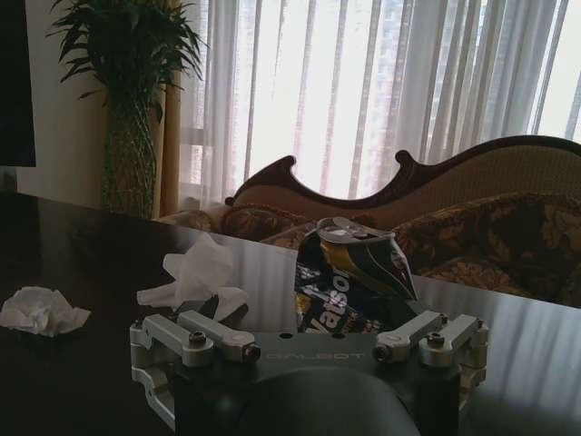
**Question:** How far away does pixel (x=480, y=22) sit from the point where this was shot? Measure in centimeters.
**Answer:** 190.4 cm

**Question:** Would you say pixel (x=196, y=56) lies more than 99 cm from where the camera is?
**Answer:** yes

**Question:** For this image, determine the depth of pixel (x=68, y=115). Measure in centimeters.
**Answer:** 244.3 cm

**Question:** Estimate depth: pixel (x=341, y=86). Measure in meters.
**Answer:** 2.201 m

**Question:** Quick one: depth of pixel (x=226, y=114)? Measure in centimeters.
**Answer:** 252.5 cm

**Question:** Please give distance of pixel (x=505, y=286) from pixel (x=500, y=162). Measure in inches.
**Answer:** 22.3 in

